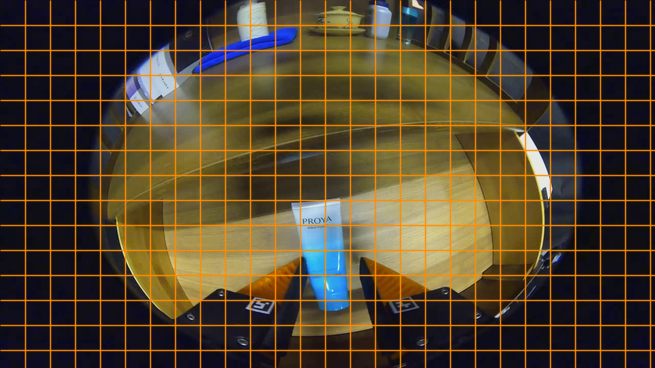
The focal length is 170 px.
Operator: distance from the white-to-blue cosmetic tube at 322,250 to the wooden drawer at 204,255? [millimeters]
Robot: 151
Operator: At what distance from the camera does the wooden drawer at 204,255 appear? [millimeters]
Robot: 143
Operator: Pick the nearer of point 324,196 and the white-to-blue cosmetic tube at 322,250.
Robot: white-to-blue cosmetic tube at 322,250
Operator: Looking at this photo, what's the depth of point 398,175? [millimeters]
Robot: 173
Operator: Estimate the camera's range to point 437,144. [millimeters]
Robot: 187
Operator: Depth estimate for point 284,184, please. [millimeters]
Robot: 167
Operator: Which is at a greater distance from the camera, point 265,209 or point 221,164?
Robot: point 265,209
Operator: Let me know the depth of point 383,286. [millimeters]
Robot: 89
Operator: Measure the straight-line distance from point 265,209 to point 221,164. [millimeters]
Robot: 103
